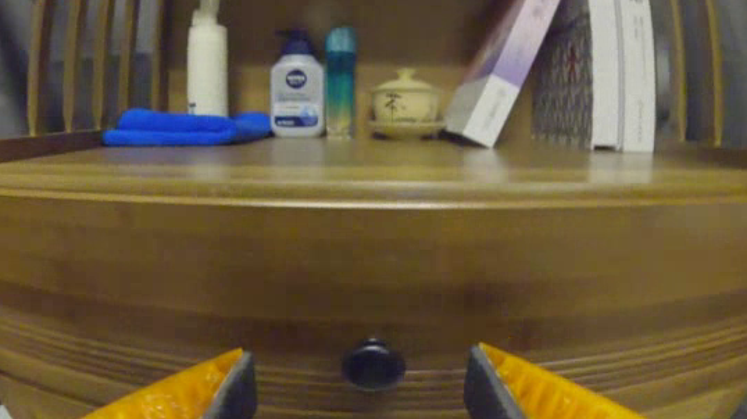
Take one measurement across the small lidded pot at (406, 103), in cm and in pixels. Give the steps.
Physical size ~ 7.3 cm
Edges: (370, 102), (441, 105)
Size in the image = sqrt((441 - 370)**2 + (105 - 102)**2) = 71 px
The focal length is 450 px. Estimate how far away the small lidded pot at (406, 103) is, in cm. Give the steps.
Depth = focal length * physical size / size in the image = 450 * 7.3 / 71 = 46.3 cm
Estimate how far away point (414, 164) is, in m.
0.26
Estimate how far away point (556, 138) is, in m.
0.44
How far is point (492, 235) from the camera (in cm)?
17.8
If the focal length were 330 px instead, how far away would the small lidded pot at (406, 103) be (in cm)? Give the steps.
Depth = focal length * physical size / size in the image = 330 * 7.3 / 71 = 33.9 cm
